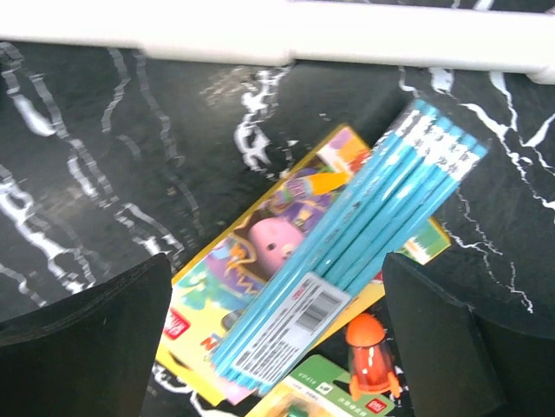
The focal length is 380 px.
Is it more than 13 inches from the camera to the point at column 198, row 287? Nope
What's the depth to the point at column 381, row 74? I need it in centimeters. Roughly 19.6 centimeters
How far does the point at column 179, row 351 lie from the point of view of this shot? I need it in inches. Roughly 9.4 inches
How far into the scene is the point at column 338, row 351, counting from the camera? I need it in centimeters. Roughly 25.1 centimeters
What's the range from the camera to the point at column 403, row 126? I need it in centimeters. Roughly 17.8 centimeters
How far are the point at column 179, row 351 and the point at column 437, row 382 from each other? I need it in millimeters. Roughly 182 millimeters
